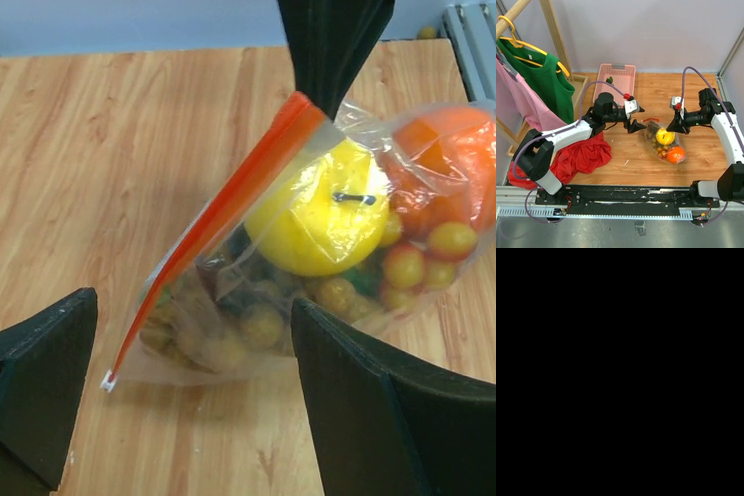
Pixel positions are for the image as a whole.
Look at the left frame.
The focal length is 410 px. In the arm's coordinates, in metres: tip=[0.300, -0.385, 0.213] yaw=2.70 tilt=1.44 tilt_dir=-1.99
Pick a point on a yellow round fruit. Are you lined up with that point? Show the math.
Yellow round fruit: pixel (317, 206)
Going straight down, the gripper lands at: (237, 410)
Error right in the image ~ 0.057 m
Error up in the image ~ 0.069 m
Image right, in the arm's axes = (cos(yaw), sin(yaw)) = (cos(2.70), sin(2.70)) = (-0.904, 0.427)
Image up, in the arm's axes = (-sin(yaw), cos(yaw)) = (-0.427, -0.904)
Move = error right * image right + error up * image up = 0.057 * (-0.904, 0.427) + 0.069 * (-0.427, -0.904) = (-0.081, -0.038) m
New position = tip + move = (0.300, -0.385) + (-0.081, -0.038) = (0.219, -0.423) m
Distance to move = sqrt((-0.081)**2 + (-0.038)**2) = 0.089 m
Lined up (within 0.02 m)? 0.089 >= 0.02, so no
